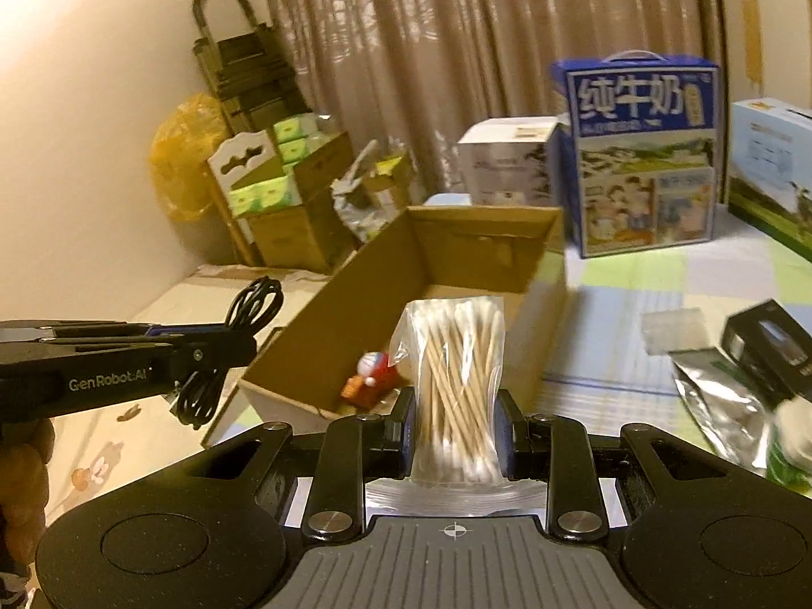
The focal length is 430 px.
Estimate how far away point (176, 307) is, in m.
1.36
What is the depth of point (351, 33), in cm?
155.6
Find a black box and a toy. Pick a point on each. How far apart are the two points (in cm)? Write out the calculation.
Black box: at (763, 338), depth ~ 35.7 cm
Toy: at (374, 377), depth ~ 44.3 cm
Gap in the image plane ~ 40.9 cm
Depth gap = 44.3 - 35.7 = 8.6 cm
Straight-line distance = sqrt(gap in the image plane**2 + depth gap**2) = sqrt(40.9**2 + 8.6**2) = 41.8 cm
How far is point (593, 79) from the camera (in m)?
0.46
